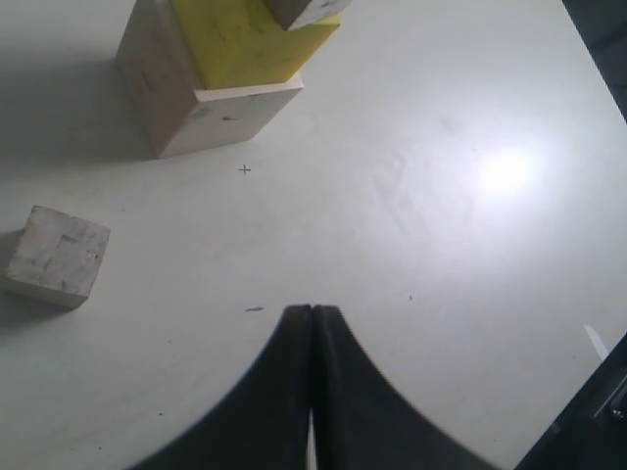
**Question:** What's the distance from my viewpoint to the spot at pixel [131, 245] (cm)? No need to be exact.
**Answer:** The spot at pixel [131, 245] sits about 30 cm away.

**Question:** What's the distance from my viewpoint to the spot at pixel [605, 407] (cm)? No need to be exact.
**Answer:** The spot at pixel [605, 407] sits about 51 cm away.

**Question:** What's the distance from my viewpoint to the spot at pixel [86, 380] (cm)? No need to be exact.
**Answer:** The spot at pixel [86, 380] sits about 27 cm away.

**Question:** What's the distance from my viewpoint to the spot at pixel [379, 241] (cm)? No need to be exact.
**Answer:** The spot at pixel [379, 241] sits about 42 cm away.

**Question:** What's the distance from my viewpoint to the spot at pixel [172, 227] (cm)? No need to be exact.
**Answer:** The spot at pixel [172, 227] sits about 32 cm away.

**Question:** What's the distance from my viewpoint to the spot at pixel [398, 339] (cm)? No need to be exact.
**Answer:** The spot at pixel [398, 339] sits about 39 cm away.

